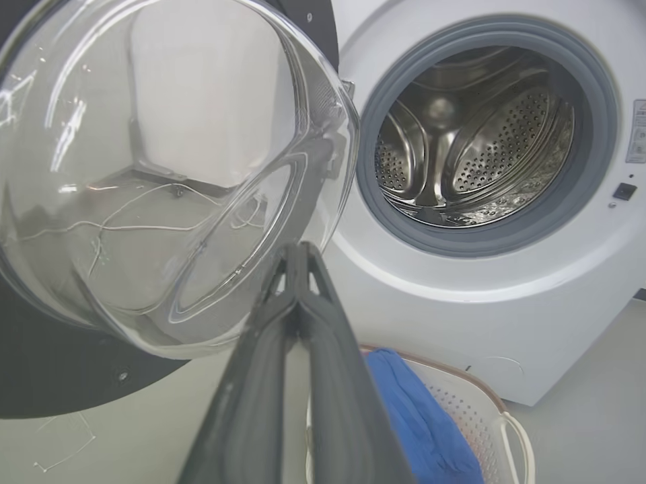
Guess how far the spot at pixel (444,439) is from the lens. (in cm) about 51.7 cm
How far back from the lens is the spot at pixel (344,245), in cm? about 58.2 cm
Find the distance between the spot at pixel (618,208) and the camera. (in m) about 0.477 m
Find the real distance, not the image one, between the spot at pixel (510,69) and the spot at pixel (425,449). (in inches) about 30.0 in
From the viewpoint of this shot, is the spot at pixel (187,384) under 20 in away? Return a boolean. false
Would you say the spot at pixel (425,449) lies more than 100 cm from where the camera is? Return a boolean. false
